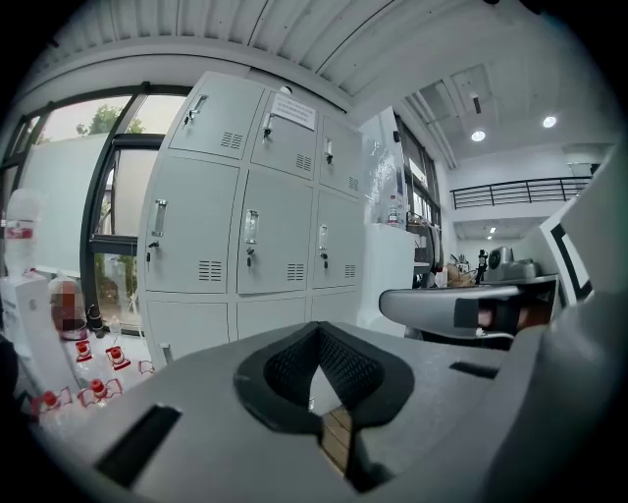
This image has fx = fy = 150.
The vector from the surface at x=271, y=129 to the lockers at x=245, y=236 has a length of 44.4 cm.
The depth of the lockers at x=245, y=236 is 44.7 cm.
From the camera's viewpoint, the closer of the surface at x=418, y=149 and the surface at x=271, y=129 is the surface at x=271, y=129.
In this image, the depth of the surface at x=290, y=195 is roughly 53.8 cm.
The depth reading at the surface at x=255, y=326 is 47.3 cm.
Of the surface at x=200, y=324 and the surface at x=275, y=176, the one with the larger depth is the surface at x=275, y=176.
